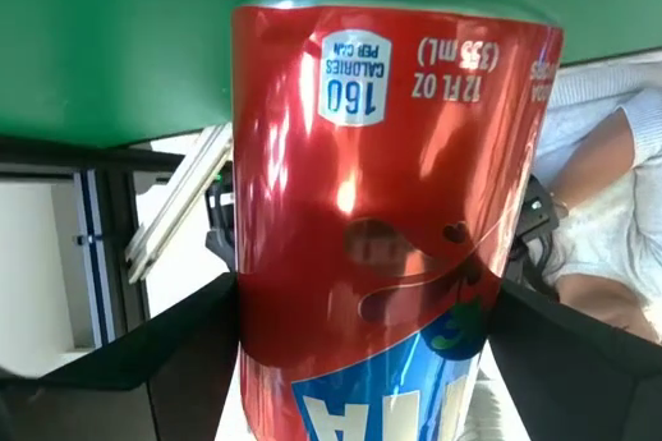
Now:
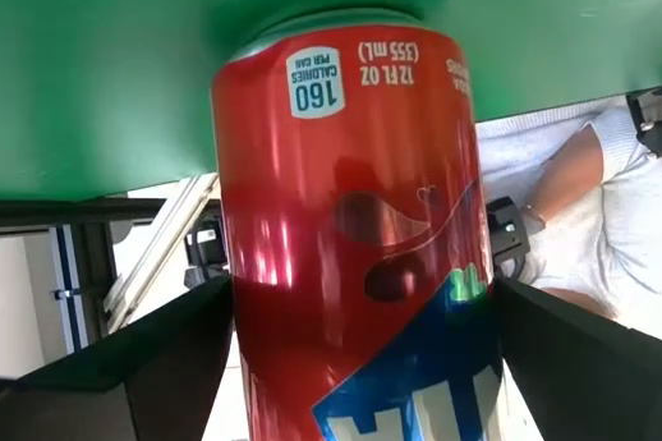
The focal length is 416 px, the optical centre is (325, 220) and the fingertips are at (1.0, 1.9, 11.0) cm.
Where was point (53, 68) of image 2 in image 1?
out of view
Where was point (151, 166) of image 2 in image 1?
[173, 115]
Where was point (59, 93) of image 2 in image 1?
out of view
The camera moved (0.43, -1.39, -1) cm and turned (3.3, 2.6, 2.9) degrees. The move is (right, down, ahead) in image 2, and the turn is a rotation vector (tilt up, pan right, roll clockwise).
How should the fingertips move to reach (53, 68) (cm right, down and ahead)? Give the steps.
Same point in image 1: out of view, so can't triangulate
Depth ≈ 9.0 cm
Right of the camera = (x - centre x) * depth / focal length = (53 - 325) * 9.0 / 416 = -5.9 cm
Down from the camera = (y - centre y) * depth / focal length = (68 - 220) * 9.0 / 416 = -3.3 cm
Offset = (right, down, depth) - fingertips = (-5.9, -3.3, 9.0) - (1.0, 1.9, 11.0) = (-6.9, -5.2, -2.0) cm
Between the fingers? no
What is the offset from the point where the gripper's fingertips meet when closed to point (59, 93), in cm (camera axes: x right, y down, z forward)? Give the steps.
Same point in image 1: out of view, so can't triangulate
Depth ≈ 10.5 cm
Right of the camera = (x - centre x) * depth / focal length = (59 - 325) * 10.5 / 416 = -6.7 cm
Down from the camera = (y - centre y) * depth / focal length = (93 - 220) * 10.5 / 416 = -3.2 cm
Offset = (right, down, depth) - fingertips = (-6.7, -3.2, 10.5) - (1.0, 1.9, 11.0) = (-7.7, -5.1, -0.5) cm
Between the fingers? no
